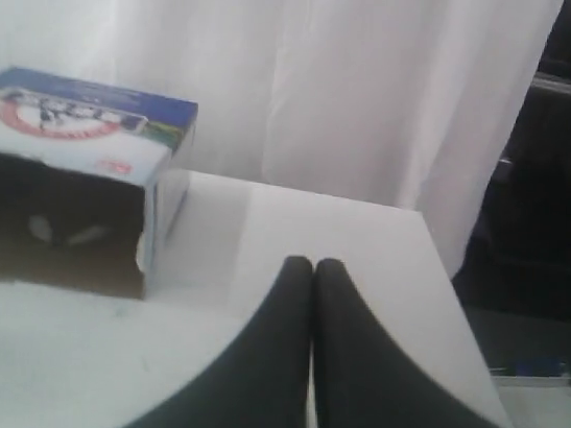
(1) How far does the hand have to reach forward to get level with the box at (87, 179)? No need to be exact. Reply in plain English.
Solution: 334 mm more.
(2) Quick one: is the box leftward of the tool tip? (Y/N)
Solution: Y
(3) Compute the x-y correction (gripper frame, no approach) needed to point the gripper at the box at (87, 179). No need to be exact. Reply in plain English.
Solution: The gripper should go 201 mm to the left and 108 mm down.
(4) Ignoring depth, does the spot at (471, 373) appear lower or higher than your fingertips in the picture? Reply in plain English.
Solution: In the picture, the spot at (471, 373) appears lower than the fingertips.
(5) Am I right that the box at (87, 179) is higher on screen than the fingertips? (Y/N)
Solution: Y.
